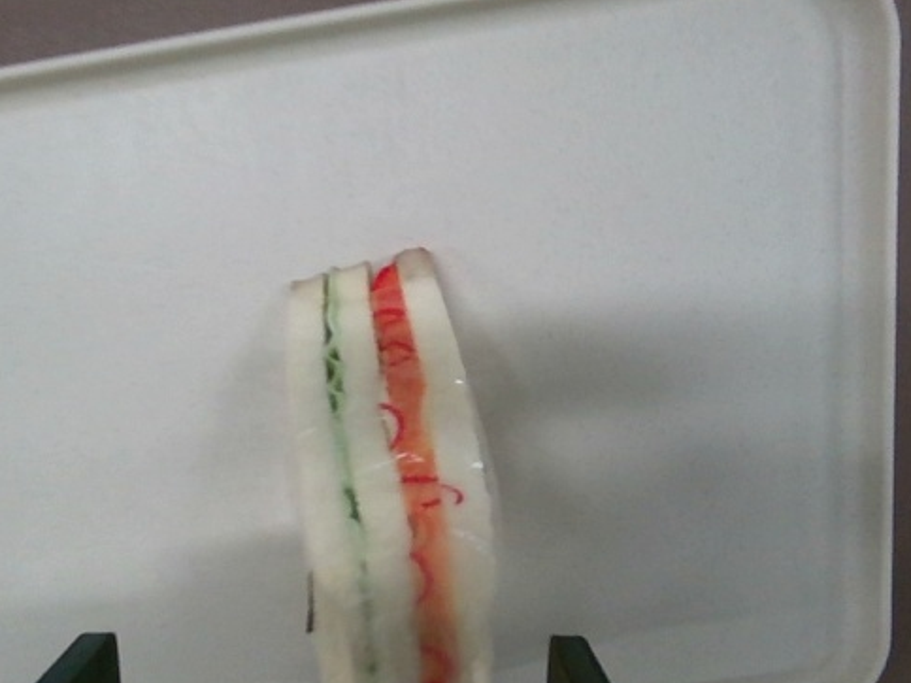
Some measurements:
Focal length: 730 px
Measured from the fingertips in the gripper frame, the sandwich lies 0.5 inches right, 0.6 inches up and 0.8 inches forward.
